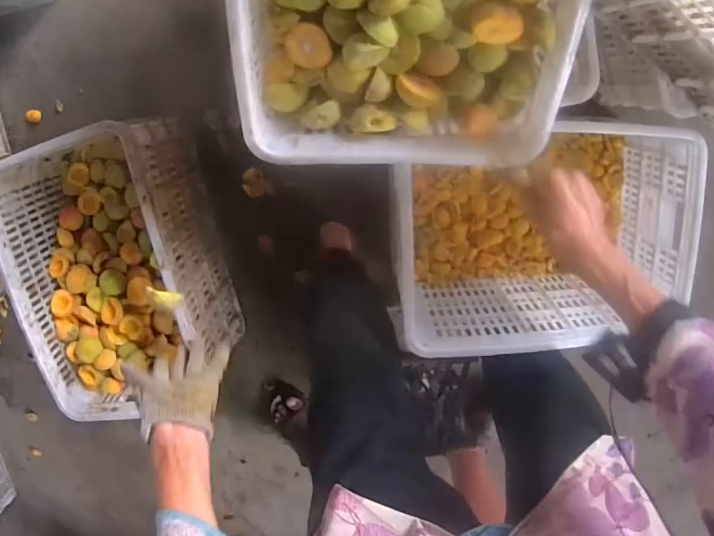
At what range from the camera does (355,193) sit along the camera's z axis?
1024mm

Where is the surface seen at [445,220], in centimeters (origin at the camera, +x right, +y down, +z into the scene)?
(16.7, -8.8, 93.4)

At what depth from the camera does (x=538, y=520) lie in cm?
40.7

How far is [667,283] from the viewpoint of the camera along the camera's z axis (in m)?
0.780

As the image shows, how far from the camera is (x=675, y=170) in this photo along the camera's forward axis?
71.8 cm

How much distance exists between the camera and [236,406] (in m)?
1.159

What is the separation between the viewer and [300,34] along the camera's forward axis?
0.515m

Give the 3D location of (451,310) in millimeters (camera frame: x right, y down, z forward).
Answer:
(164, 75, 870)

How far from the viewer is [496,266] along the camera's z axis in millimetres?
963

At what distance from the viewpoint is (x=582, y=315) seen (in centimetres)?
82.6

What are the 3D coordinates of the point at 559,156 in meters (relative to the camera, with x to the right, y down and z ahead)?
(0.384, -0.207, 0.883)

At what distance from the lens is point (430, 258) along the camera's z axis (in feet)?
3.137
